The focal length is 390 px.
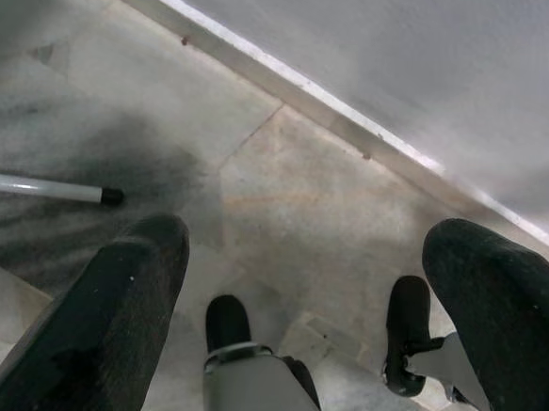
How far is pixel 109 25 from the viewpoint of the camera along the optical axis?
0.693 m

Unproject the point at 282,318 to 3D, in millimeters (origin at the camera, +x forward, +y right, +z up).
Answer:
(655, 14, -193)

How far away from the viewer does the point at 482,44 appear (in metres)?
0.352

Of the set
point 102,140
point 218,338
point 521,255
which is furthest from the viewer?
point 102,140

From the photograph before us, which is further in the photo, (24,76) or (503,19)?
(24,76)

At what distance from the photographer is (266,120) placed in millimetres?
687

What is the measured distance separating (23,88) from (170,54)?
26.7 cm

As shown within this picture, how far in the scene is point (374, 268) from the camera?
0.673 metres

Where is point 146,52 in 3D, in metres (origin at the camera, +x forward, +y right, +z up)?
(0.689, -0.232, 0.279)

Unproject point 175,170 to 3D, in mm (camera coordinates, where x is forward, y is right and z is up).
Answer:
(671, -173, 61)

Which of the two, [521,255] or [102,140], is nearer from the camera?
[521,255]

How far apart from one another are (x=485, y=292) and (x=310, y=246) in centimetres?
59.9

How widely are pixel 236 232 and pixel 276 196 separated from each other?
0.309ft

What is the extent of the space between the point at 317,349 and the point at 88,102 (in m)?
0.590

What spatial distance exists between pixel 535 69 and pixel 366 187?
362 millimetres

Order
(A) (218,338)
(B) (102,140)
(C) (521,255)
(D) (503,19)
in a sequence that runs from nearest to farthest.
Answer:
(C) (521,255)
(D) (503,19)
(A) (218,338)
(B) (102,140)

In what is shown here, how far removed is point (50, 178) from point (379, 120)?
21.95 inches

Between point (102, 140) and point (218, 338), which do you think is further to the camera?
point (102, 140)

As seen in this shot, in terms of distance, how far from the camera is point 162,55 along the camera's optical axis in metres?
0.689

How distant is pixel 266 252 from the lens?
66.5 centimetres

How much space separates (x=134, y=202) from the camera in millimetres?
661

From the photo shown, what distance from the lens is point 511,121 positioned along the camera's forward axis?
423 mm

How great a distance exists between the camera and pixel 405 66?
44.0 cm
